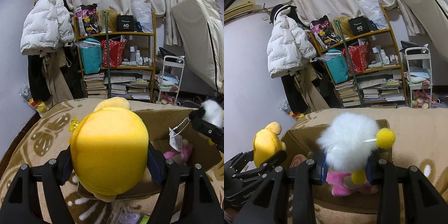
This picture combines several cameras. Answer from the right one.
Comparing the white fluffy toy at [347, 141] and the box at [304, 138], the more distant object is the box.
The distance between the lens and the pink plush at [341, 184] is sixteen centimetres.
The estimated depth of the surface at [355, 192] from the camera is seventeen centimetres.
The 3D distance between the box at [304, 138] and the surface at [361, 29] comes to eighty-seven centimetres.
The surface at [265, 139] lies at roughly fifteen centimetres from the camera.
